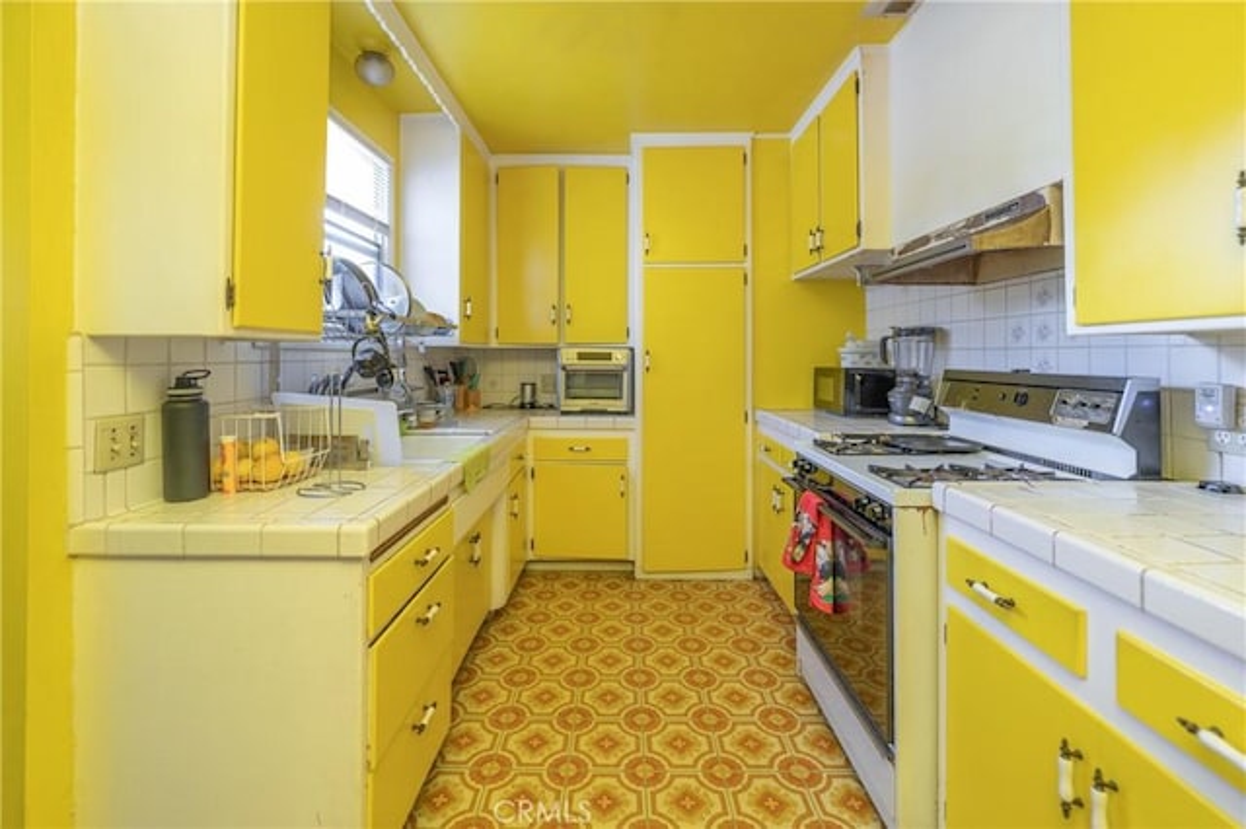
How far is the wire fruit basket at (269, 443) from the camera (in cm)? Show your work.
Edge pixels: (211, 456), (329, 446)
Real size parallel to the image plane ≈ 31.2 cm
Size in the image = √((329 − 211)² + (456 − 446)²) = 118 px
Focal length ≈ 570 px
Distance from the camera = focal length × real size / size in the image = 570 × 31.2 / 118 = 150.7 cm
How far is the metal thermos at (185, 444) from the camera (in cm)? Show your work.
Edge pixels: (185, 370), (185, 502)
Real size parallel to the image plane ≈ 30.1 cm
Size in the image = 502 − 370 = 132 px
Distance from the camera = focal length × real size / size in the image = 570 × 30.1 / 132 = 130.0 cm
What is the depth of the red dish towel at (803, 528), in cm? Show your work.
Edge pixels: (811, 490), (797, 573)
Real size parallel to the image plane ≈ 26.4 cm
Size in the image = √((811 − 797)² + (573 − 490)²) = 84 px
Distance from the camera = focal length × real size / size in the image = 570 × 26.4 / 84 = 179.1 cm
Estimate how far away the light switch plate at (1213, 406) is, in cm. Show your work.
Edge pixels: (1216, 383), (1216, 429)
Real size parallel to the image plane ≈ 9.9 cm
Size in the image = 429 − 383 = 46 px
Distance from the camera = focal length × real size / size in the image = 570 × 9.9 / 46 = 122.7 cm
